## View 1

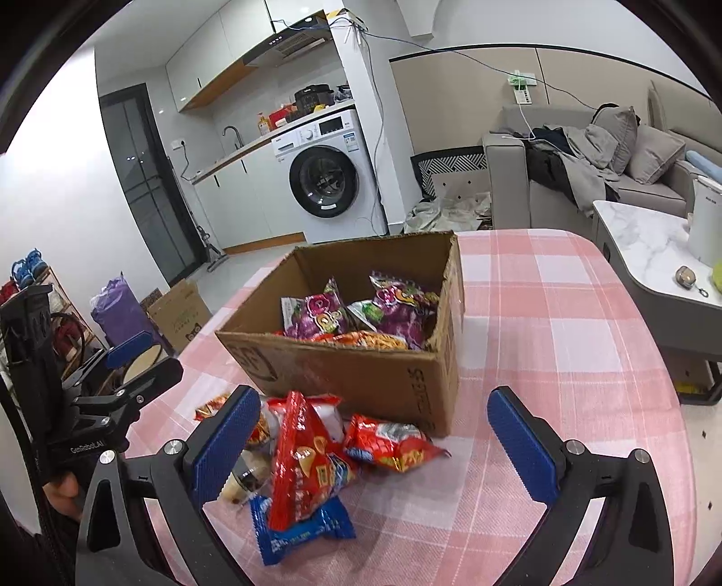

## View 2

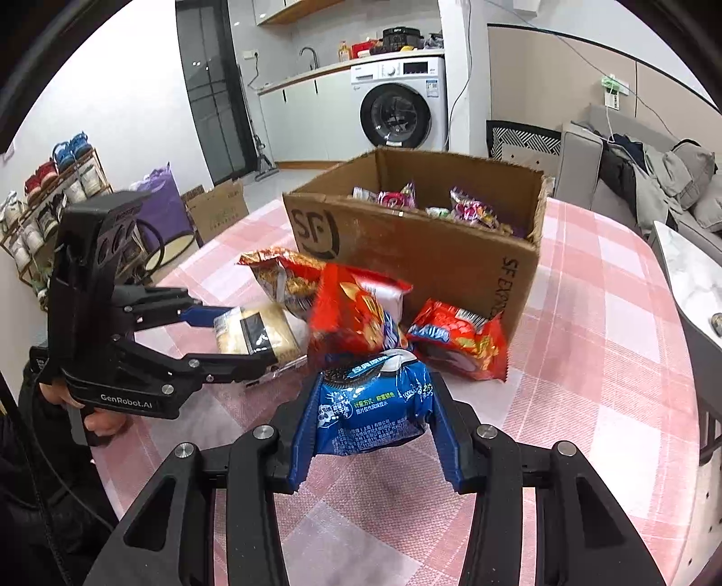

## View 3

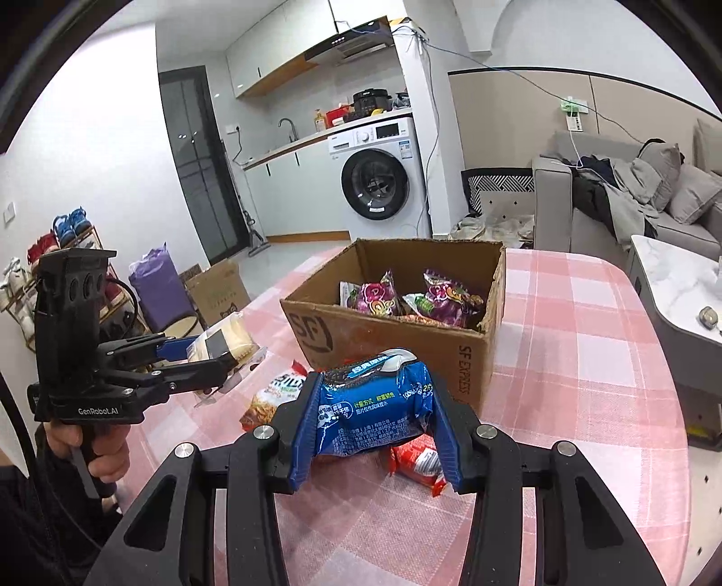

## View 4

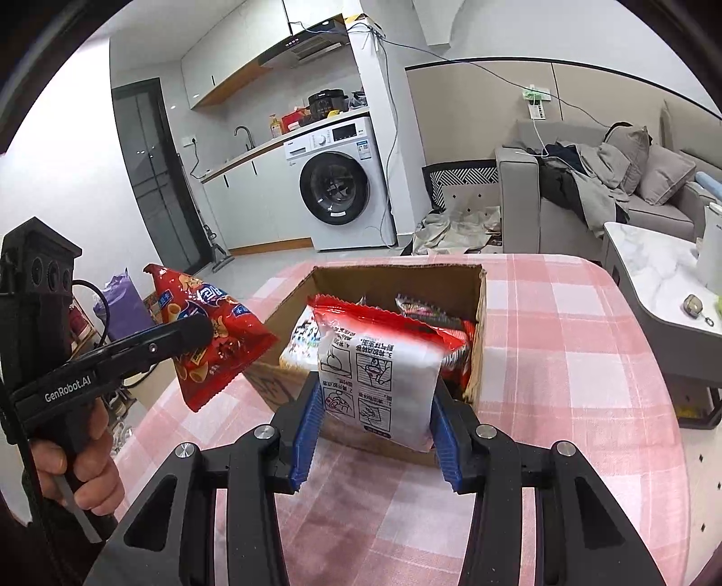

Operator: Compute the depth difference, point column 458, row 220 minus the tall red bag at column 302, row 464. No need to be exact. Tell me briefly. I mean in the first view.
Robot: I'd say 69 in.
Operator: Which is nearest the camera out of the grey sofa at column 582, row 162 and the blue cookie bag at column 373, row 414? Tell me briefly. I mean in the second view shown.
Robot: It's the blue cookie bag.
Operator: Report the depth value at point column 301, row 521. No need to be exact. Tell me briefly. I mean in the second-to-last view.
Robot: Depth: 7 in.
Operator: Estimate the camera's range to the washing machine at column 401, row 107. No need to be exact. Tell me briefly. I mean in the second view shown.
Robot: Its depth is about 66 in.
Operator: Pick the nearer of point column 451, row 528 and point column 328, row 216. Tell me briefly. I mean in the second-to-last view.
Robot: Point column 451, row 528 is closest.
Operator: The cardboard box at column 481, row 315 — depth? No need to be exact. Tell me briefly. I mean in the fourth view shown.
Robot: Roughly 8 in from the viewpoint.
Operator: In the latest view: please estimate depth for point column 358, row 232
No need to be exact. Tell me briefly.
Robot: Looks like 85 in.
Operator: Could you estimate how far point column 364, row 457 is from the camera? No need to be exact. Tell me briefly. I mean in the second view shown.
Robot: Point column 364, row 457 sits about 6 in away.
